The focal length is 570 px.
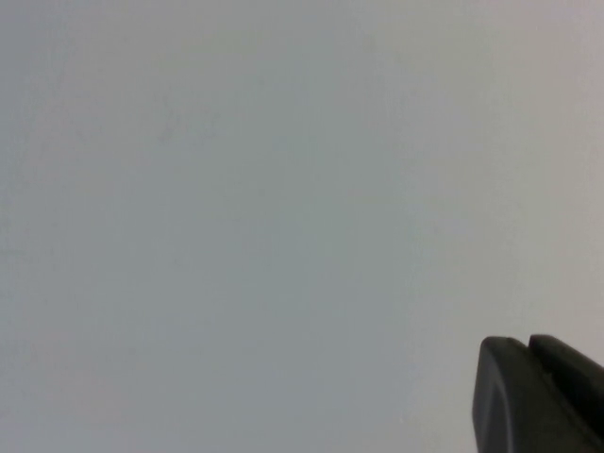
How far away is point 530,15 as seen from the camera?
50.6cm

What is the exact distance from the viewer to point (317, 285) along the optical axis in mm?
548

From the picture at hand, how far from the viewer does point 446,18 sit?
50.7 cm

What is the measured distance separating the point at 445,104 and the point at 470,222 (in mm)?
112

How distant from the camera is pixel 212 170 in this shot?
1.749 feet

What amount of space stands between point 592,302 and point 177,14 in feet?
1.531

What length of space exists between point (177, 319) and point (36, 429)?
18.2cm

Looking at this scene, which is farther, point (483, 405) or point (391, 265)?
point (391, 265)

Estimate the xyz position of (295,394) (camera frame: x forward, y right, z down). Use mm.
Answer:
(564, -2, 159)

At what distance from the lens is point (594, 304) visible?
548 millimetres

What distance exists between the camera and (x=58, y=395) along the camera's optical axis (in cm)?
56.6

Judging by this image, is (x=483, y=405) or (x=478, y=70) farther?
(x=478, y=70)

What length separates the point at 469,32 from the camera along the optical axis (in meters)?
0.509

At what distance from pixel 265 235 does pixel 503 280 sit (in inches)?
9.08

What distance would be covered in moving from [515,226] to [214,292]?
29.2cm

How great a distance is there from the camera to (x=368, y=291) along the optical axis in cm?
54.8

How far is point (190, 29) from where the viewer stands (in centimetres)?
51.0

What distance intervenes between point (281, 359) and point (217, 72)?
278mm

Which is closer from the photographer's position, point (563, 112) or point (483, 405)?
point (483, 405)

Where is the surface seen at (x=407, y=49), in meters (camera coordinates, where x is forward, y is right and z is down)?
(0.512, 0.097, -0.165)

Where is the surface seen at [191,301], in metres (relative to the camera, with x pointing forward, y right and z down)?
(0.551, -0.104, 0.065)
